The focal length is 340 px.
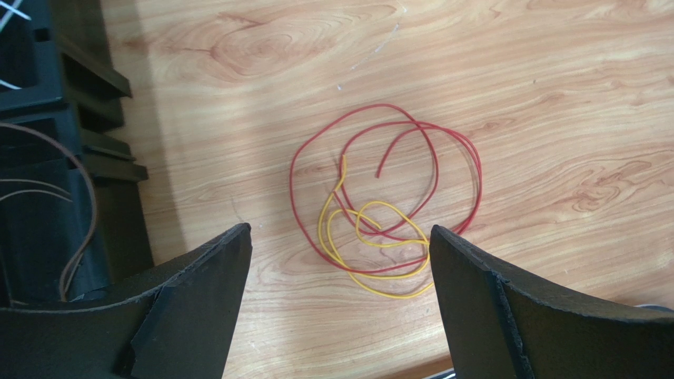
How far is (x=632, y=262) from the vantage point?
289mm

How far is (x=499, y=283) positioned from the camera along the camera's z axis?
3.38 inches

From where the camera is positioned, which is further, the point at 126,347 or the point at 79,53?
the point at 79,53

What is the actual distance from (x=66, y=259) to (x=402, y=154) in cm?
26.2

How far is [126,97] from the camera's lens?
25.4 cm

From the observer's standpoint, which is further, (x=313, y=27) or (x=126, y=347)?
(x=313, y=27)

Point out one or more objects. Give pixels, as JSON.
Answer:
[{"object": "red cable", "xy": [291, 178]}, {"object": "yellow cable", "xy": [320, 230]}]

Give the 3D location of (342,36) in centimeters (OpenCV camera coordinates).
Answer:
(0.0, -12.5, 27.2)

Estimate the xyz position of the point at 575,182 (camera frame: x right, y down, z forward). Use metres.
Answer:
(0.198, -0.008, 0.286)

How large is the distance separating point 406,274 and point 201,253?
0.194m

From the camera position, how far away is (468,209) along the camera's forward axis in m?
0.277

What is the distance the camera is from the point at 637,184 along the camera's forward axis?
291 mm

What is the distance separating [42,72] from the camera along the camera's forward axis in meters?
0.171

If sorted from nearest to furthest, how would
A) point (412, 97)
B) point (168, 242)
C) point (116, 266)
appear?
point (116, 266) → point (168, 242) → point (412, 97)

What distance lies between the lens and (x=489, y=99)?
11.10 inches

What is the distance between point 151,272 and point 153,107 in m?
0.208

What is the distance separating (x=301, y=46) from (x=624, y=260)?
324mm

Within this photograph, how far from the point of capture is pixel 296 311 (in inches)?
10.30
